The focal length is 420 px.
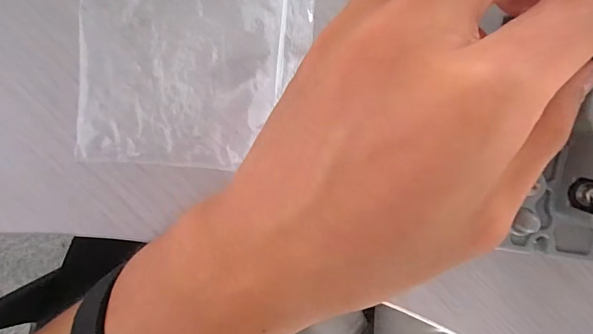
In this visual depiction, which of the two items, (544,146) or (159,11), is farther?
(159,11)

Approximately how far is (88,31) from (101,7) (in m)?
0.01

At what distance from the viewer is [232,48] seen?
0.18 m

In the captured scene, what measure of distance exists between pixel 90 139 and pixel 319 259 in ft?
0.41

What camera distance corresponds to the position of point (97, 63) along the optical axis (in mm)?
177

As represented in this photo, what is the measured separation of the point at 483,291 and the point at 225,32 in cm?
17.5

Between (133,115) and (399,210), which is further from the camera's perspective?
(133,115)

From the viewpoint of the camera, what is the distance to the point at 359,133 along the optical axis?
0.336 feet

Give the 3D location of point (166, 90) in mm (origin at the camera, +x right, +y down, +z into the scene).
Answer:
(-59, -34, 180)

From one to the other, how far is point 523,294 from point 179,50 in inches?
8.00

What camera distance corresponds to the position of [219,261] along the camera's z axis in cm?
13.0

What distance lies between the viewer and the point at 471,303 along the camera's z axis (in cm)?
21.4

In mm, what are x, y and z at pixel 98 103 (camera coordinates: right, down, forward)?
(-89, -29, 178)

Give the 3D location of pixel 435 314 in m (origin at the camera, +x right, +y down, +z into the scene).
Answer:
(0.067, 0.071, 0.213)

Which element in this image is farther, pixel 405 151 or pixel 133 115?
pixel 133 115

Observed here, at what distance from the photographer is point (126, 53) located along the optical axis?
17.9 centimetres

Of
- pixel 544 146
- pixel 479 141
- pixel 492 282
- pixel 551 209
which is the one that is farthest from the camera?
pixel 492 282

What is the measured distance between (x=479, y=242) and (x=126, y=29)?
16.1cm

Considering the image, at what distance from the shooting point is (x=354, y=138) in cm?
10.3

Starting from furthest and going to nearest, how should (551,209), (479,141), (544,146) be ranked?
(551,209)
(544,146)
(479,141)

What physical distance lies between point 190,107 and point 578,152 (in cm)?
15.2

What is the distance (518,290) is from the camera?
217mm

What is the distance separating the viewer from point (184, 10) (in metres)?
0.18
